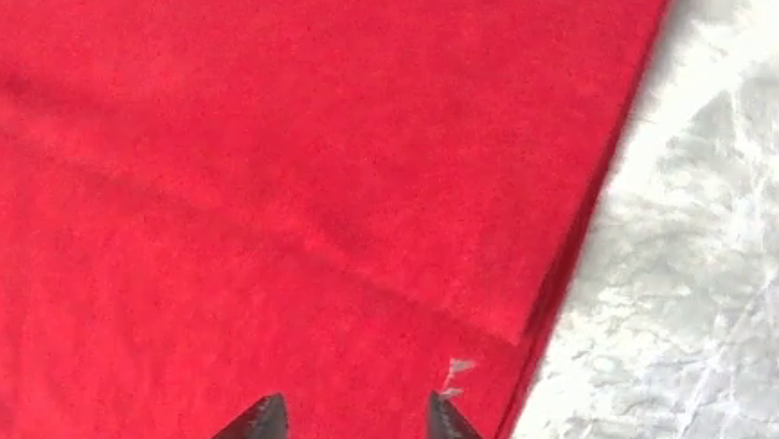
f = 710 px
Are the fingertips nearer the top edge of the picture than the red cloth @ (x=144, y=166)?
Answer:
No.
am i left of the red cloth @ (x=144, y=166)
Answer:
No.
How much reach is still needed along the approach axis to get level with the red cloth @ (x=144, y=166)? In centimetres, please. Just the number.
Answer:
11.5
